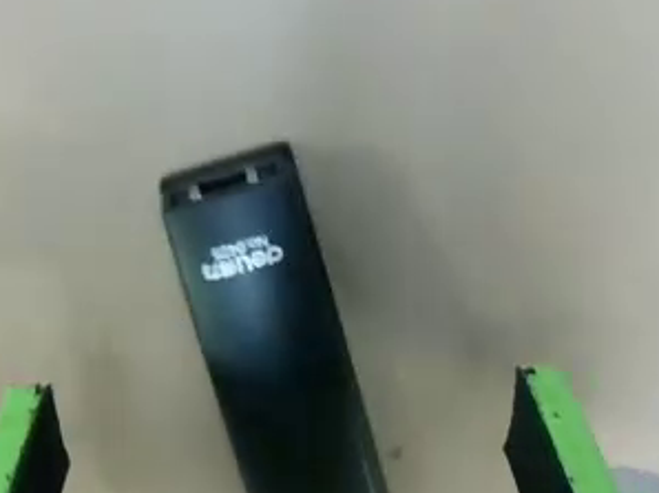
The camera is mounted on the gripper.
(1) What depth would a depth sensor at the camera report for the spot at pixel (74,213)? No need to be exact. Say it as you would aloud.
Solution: one hundred ninety-two millimetres
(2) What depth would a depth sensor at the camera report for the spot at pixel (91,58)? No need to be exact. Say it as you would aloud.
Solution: one hundred eighty-two millimetres
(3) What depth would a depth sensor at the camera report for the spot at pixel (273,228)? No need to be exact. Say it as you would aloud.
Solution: one hundred sixty-one millimetres
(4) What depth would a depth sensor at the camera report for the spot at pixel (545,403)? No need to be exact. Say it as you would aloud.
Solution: one hundred twenty-six millimetres
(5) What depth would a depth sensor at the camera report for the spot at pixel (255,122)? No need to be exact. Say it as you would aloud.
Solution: one hundred ninety-one millimetres
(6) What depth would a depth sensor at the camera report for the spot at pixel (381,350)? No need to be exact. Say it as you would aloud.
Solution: two hundred twelve millimetres
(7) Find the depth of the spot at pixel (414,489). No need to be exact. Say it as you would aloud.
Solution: two hundred twenty-six millimetres
